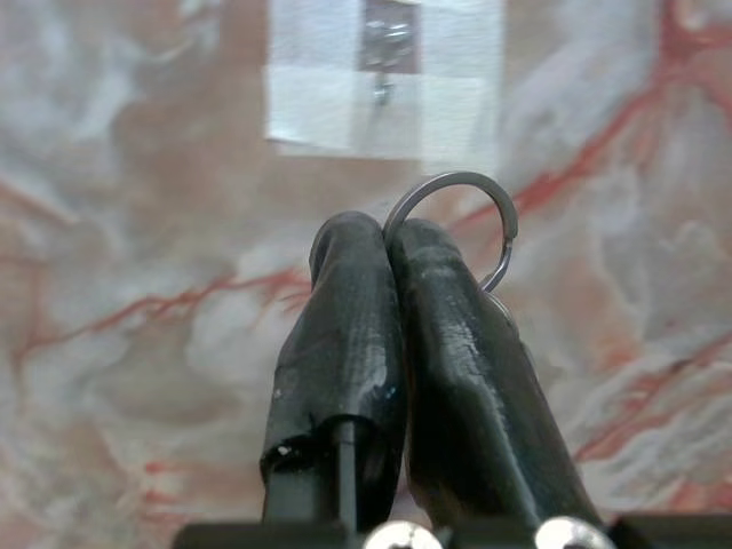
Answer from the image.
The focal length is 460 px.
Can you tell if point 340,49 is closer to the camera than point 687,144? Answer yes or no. yes
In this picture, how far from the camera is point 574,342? 9.9in
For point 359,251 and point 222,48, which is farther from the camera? point 222,48
